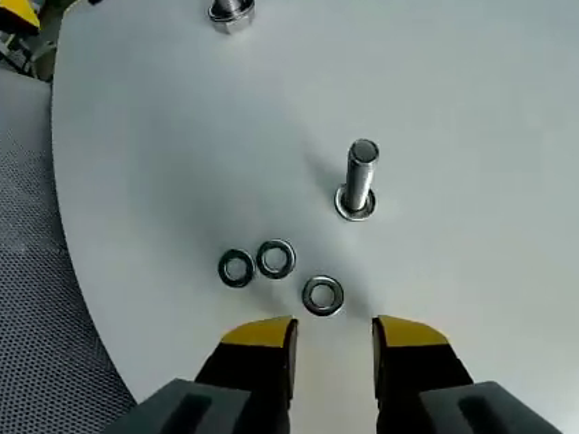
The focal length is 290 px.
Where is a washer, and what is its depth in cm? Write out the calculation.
Pixel: (282, 245)
Opposite edges: (275, 240), (275, 278)
Size in pixels = 278 - 240 = 38 px
Physical size ≈ 1.9 cm
Distance = focal length · physical size / size in pixels = 290 · 1.9 / 38 = 14.5 cm
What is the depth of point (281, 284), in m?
0.132
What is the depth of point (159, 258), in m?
0.137
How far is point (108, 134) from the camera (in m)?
0.167
